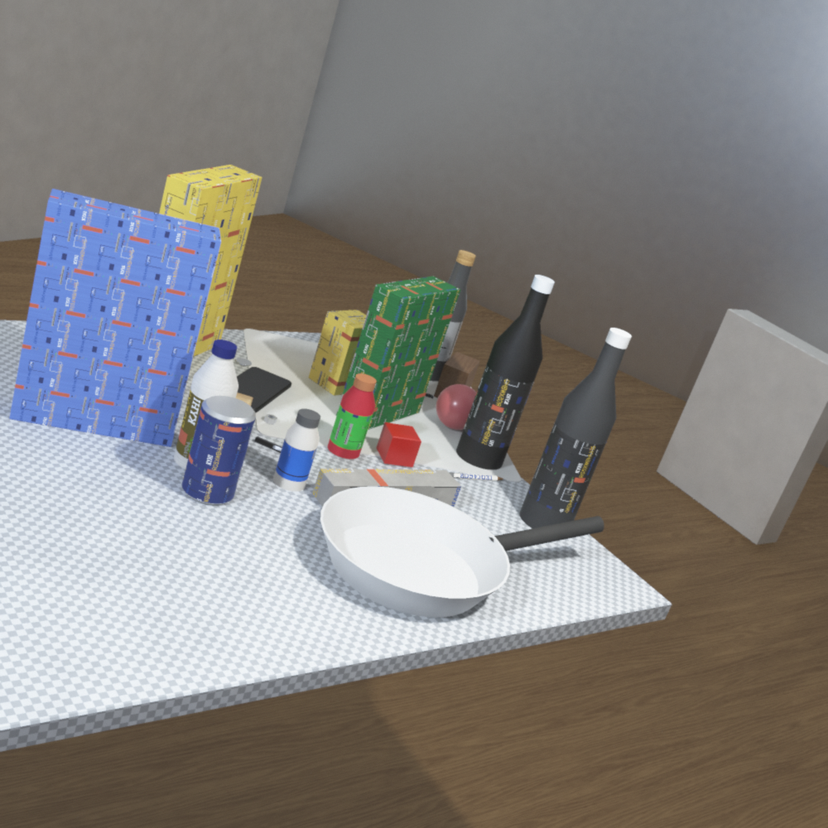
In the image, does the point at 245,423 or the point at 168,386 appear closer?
the point at 245,423

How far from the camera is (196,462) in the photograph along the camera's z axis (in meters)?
1.344

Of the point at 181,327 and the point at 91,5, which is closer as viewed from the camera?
the point at 181,327

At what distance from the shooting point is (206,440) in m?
1.329

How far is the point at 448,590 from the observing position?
1.345 meters

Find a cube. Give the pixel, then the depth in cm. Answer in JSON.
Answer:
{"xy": [398, 445], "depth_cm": 160.3}

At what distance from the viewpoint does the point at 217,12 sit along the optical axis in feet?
15.550

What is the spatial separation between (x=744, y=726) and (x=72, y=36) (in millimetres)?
3300

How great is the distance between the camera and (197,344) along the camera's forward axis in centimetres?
174.5

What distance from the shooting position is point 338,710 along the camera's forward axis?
7.826 feet

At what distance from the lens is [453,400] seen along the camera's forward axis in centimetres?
176.2

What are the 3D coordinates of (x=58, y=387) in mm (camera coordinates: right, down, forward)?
(-447, -33, 1399)

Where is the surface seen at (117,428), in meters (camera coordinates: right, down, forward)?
(-0.383, 0.019, 1.439)

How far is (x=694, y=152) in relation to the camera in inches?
189.11

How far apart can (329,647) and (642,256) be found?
13.458 ft

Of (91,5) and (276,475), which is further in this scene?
(91,5)

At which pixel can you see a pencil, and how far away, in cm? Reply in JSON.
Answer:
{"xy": [475, 477], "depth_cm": 165.5}

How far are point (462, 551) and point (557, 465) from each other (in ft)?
0.655

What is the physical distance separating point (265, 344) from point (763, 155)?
3.409 metres
